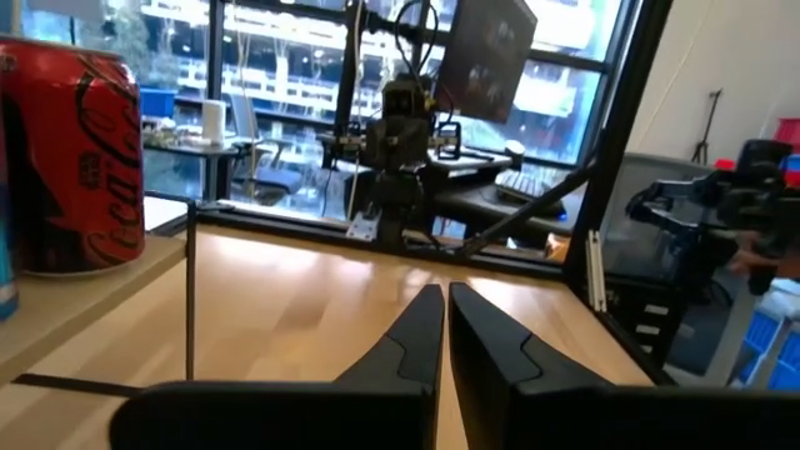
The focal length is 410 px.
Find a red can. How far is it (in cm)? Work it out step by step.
Location: (70, 89)
Edges: (67, 46), (79, 271)
Size in pixels = √((79 − 67)² + (271 − 46)²) = 225 px
True size ≈ 11.2 cm
Distance = focal length × true size / size in pixels = 410 × 11.2 / 225 = 20.4 cm
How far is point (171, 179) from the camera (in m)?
3.043
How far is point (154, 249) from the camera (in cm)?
27.7
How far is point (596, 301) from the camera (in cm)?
69.1
